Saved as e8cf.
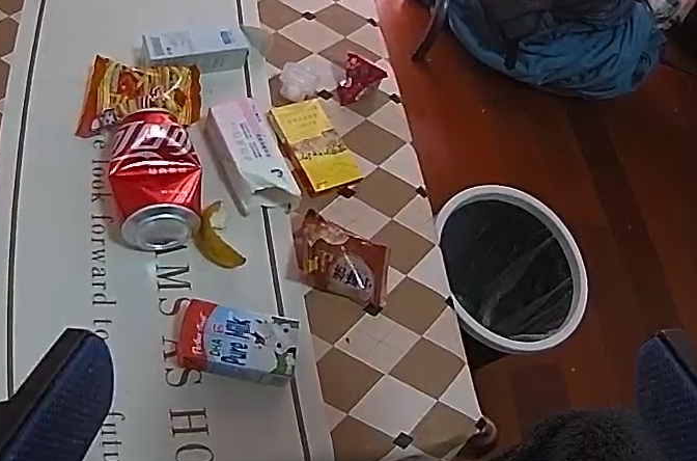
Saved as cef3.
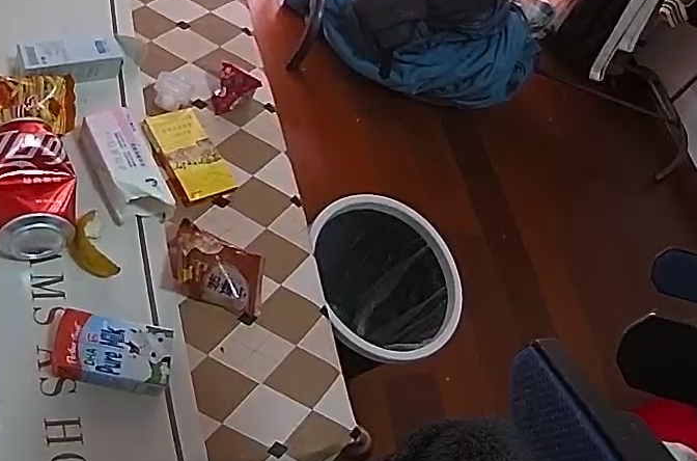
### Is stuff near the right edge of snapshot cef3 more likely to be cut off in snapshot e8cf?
yes

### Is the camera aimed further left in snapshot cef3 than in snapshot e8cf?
no

